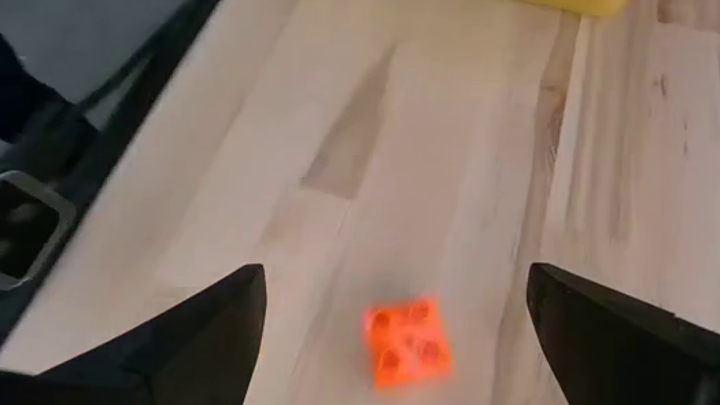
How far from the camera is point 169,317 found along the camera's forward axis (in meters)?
0.075

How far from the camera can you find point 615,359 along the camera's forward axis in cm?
7.6

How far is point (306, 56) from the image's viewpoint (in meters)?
0.277

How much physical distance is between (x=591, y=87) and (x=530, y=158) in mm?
65

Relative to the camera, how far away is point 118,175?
0.242m

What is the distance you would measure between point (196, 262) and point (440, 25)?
0.672 ft

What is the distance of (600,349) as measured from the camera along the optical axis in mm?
80

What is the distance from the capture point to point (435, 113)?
254 millimetres

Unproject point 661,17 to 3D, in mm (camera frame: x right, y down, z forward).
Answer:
(190, -117, 279)

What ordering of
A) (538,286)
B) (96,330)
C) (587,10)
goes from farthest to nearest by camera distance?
(587,10)
(96,330)
(538,286)

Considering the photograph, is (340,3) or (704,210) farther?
(340,3)

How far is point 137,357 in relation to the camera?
62mm

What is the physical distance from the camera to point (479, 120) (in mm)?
250

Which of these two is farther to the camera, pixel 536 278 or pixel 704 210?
pixel 704 210

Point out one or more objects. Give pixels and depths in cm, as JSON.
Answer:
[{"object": "block", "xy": [405, 342], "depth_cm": 17.8}]

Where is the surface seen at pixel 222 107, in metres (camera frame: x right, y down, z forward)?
(-0.080, -0.055, 0.261)

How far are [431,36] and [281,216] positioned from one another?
0.149 m

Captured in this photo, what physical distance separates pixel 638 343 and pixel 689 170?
0.208 metres
